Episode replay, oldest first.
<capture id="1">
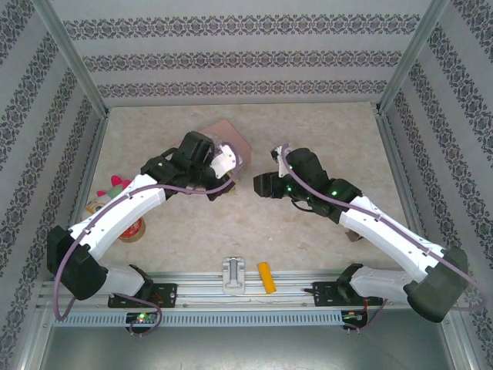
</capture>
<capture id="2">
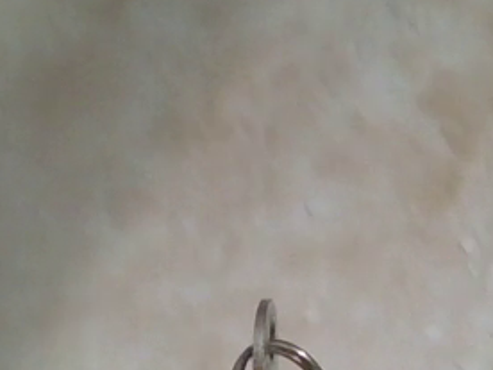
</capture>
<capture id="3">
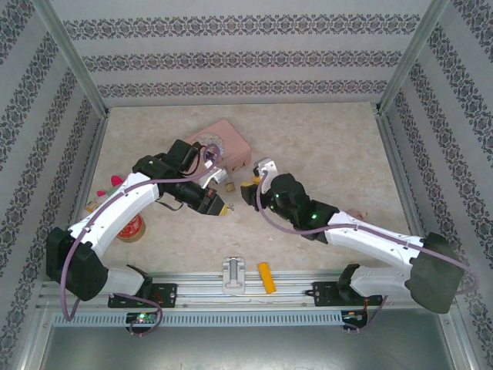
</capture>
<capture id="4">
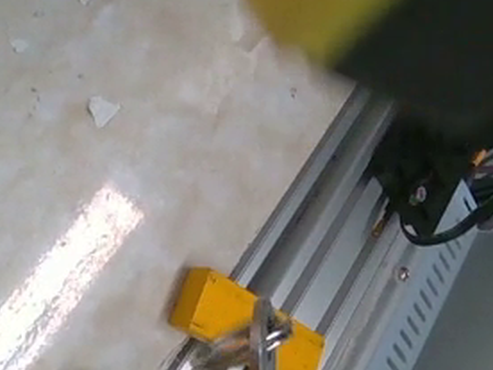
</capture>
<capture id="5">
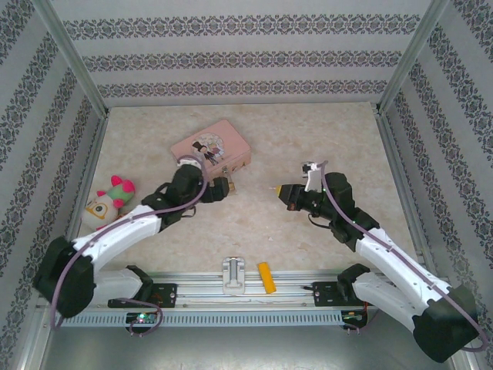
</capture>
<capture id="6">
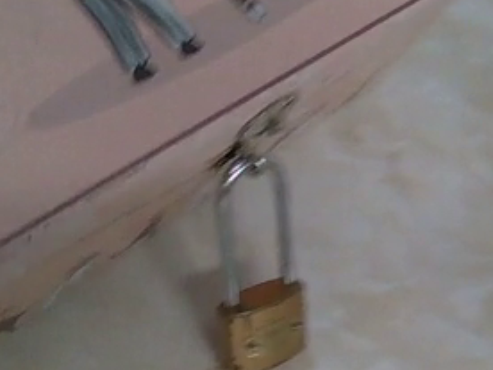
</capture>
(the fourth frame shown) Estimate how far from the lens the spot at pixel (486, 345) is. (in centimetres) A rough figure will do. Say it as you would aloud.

fifty-one centimetres

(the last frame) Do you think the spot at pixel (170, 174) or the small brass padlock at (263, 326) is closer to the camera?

the spot at pixel (170, 174)

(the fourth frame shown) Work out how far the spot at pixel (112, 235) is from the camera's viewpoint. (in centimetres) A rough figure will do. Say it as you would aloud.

thirty centimetres

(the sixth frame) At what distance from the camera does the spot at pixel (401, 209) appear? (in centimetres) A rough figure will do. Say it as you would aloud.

twenty-nine centimetres

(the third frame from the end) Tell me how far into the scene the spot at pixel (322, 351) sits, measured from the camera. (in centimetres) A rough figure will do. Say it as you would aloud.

thirty-six centimetres

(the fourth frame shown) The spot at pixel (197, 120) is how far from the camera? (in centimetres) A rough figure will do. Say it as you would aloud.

thirty-four centimetres

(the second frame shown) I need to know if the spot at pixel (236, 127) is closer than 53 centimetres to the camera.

yes

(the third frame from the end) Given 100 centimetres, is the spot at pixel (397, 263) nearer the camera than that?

yes

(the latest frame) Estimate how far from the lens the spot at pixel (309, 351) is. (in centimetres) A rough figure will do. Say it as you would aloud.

twenty-five centimetres

